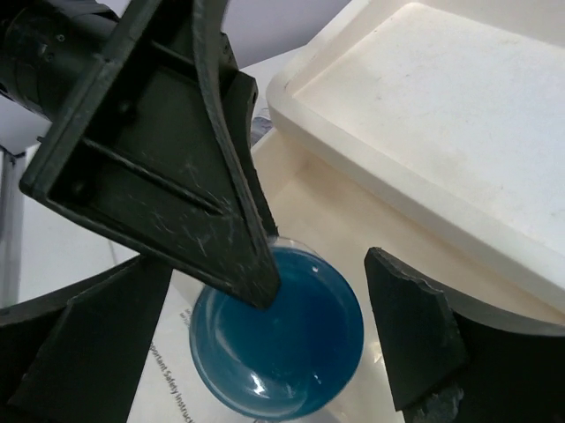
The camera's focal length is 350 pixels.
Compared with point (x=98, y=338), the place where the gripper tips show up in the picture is higher.
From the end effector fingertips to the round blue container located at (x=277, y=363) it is 4.6 cm.
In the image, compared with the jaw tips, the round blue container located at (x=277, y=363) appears lower.
